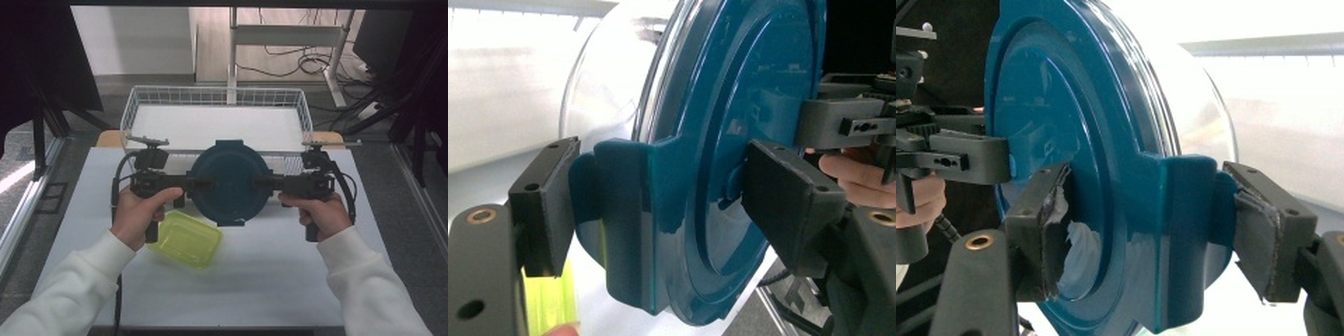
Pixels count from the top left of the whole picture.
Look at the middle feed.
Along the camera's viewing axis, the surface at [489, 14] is 344 mm out.
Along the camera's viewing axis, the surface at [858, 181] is 233 mm out.
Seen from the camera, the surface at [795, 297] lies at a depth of 1682 mm.
